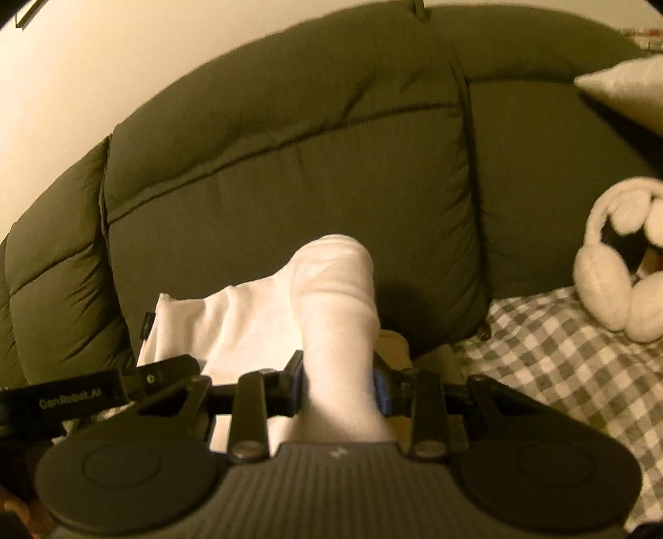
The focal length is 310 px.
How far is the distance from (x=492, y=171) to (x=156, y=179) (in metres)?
0.456

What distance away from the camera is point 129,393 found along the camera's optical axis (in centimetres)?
13.4

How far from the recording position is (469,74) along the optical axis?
11.85 inches

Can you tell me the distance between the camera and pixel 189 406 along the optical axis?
69 mm

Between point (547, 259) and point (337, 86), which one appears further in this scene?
point (547, 259)

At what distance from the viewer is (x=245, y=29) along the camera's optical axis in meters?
0.386

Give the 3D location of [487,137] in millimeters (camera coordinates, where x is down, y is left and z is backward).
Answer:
(-182, -181, -315)

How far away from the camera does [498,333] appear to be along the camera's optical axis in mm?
357

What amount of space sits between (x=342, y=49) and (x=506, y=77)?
216mm

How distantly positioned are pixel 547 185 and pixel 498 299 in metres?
0.174

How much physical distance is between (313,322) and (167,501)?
10.6 cm

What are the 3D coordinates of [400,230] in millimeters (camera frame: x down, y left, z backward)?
(-58, -65, -315)

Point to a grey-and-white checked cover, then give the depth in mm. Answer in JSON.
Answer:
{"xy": [580, 373], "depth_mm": 236}

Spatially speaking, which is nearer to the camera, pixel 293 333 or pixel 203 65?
pixel 293 333

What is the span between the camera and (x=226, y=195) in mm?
343

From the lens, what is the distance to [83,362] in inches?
17.69

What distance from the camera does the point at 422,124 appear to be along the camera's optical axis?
0.293 m

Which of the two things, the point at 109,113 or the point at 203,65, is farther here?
the point at 109,113
